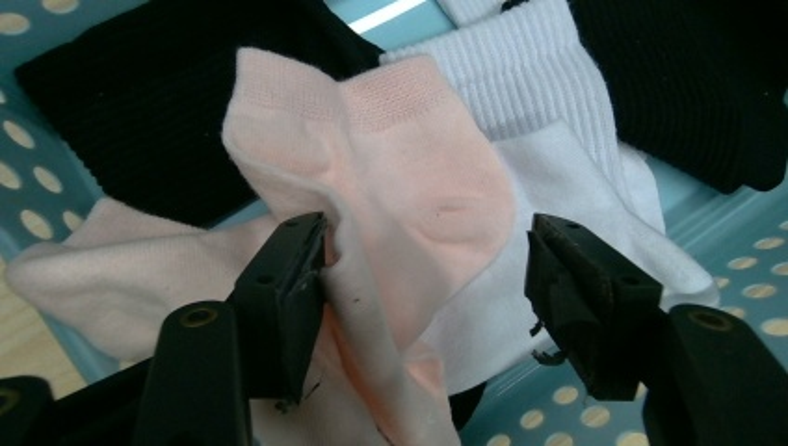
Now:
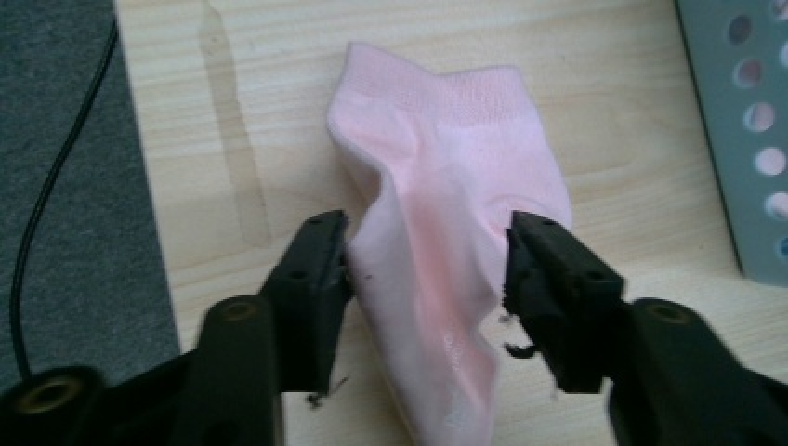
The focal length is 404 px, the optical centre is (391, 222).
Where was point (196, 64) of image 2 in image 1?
out of view
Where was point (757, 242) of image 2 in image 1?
out of view
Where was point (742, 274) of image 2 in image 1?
out of view
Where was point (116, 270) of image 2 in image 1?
out of view
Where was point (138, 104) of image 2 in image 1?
out of view
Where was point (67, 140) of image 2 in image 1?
out of view
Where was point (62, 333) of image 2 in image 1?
out of view
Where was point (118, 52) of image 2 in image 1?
out of view
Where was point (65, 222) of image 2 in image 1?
out of view
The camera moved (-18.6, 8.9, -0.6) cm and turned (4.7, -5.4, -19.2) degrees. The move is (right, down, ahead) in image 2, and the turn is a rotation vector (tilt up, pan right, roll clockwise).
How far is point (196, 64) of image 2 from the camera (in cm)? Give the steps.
Same point in image 1: out of view, so can't triangulate
Depth ~ 14.0 cm
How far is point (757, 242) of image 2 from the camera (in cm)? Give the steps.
Same point in image 1: out of view, so can't triangulate
Depth ~ 14.3 cm
